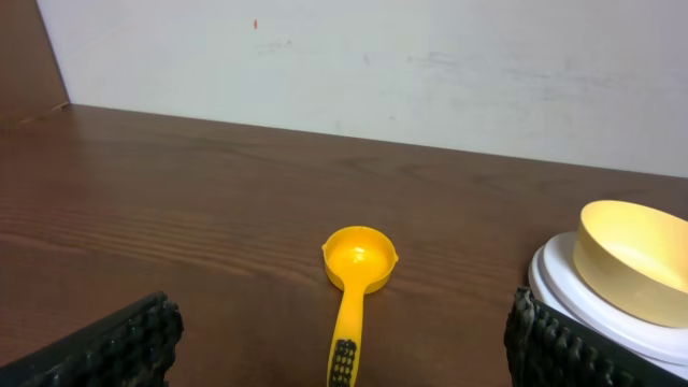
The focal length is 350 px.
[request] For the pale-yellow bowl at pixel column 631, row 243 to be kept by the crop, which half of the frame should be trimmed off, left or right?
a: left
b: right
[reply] a
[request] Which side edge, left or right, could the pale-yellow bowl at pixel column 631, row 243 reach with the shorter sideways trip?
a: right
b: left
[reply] a
